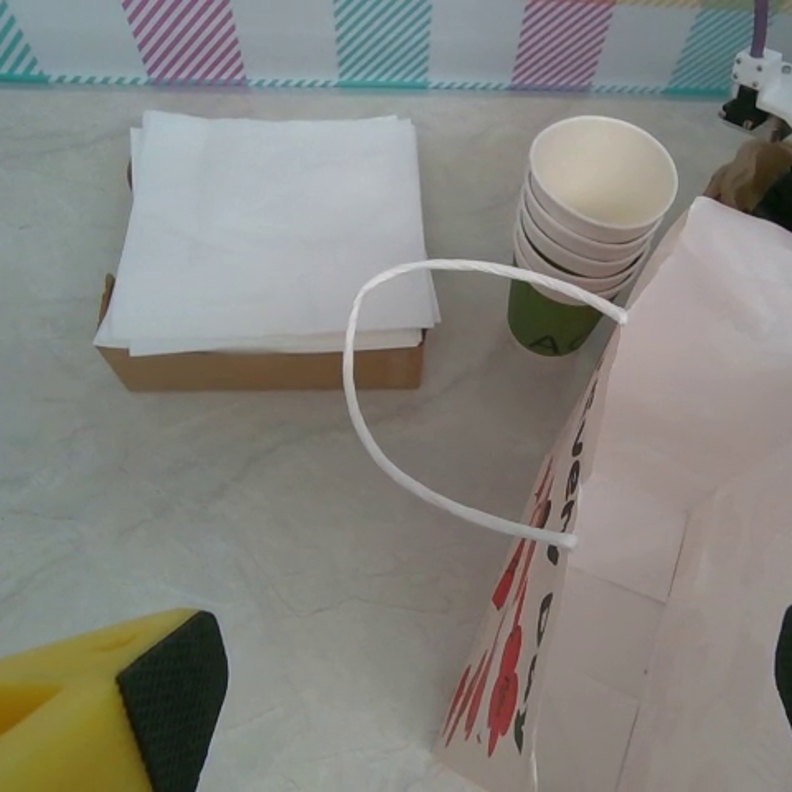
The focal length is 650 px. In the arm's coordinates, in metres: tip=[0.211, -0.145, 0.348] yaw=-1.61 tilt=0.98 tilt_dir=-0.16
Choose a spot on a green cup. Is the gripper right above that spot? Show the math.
Green cup: at (546, 325)
Spot straight below the gripper: (400, 733)
Offset right in the image ~ 0.083 m
Offset up in the image ~ 0.252 m
Image right, in the arm's axes = (cos(yaw), sin(yaw)) = (cos(-1.61), sin(-1.61)) = (-0.039, -0.999)
Image up, in the arm's axes = (-sin(yaw), cos(yaw)) = (0.999, -0.039)
Move = offset right * image right + offset up * image up = 0.083 * (-0.039, -0.999) + 0.252 * (0.999, -0.039) = (0.249, -0.093) m
Target = tip + move = (0.211, -0.145) + (0.249, -0.093) = (0.460, -0.238) m
Length of the move = sqrt(0.249**2 + (-0.093)**2) = 0.266 m
Lined up (within 0.02 m)? 0.266 >= 0.02, so no
